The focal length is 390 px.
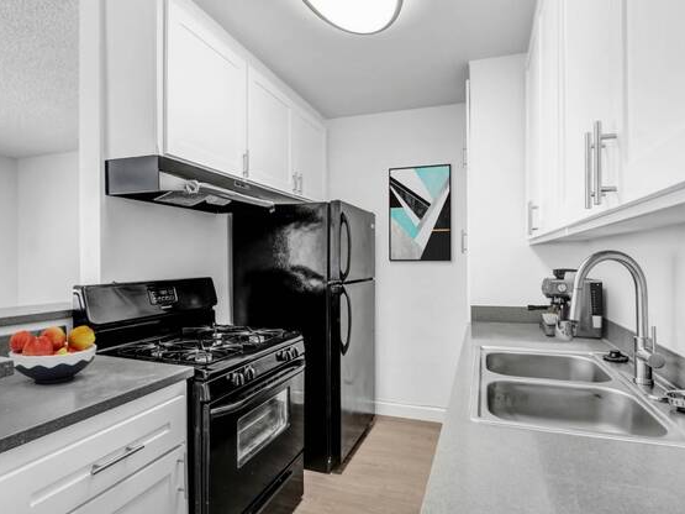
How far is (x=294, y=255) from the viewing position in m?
2.45

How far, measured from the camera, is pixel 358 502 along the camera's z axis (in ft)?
6.98

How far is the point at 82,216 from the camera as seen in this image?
176cm

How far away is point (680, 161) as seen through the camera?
463 millimetres

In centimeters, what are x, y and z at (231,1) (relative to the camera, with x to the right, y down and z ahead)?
(-53, -122, 190)

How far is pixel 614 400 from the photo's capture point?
43.7 inches

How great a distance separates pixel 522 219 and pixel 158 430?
2.09 meters

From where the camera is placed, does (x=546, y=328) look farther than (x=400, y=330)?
No

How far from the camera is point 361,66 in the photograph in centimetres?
250

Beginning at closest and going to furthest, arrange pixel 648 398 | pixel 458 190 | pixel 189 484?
pixel 648 398 → pixel 189 484 → pixel 458 190

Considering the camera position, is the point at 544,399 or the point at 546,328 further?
the point at 546,328

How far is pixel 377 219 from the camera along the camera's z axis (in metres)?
3.33

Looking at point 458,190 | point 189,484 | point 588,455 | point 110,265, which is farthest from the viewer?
point 458,190

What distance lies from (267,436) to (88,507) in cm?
81

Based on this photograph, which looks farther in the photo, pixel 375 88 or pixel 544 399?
pixel 375 88

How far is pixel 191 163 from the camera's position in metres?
1.81

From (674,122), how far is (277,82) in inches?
97.2

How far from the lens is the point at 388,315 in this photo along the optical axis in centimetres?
328

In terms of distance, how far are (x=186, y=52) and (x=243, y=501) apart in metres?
1.93

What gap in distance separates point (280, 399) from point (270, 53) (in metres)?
1.96

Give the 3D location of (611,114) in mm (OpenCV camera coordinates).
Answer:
(523, -277, 741)

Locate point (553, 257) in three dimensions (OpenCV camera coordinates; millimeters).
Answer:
(1212, 3, 2201)

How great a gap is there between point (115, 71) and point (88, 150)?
14.5 inches
